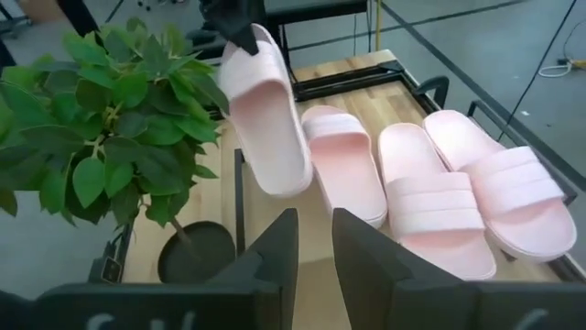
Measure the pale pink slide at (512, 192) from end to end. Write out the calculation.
Real size ≈ 22.9 cm
Edge pixels: (466, 117), (554, 259)
Size in pixels = sqrt((554 - 466)^2 + (259 - 117)^2) = 167 px
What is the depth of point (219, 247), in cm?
47.5
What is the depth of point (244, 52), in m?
0.38
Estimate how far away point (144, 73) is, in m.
0.21
